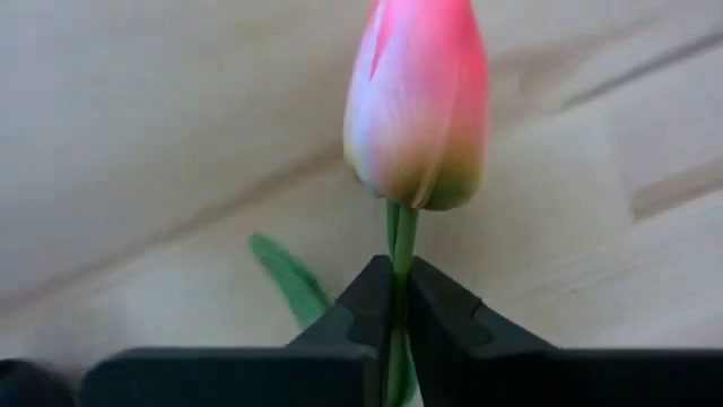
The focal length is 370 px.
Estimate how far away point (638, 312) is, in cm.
13.0
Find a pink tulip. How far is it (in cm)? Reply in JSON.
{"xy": [418, 117], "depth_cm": 7.6}
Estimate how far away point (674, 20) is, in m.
0.110
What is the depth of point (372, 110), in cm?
7.9
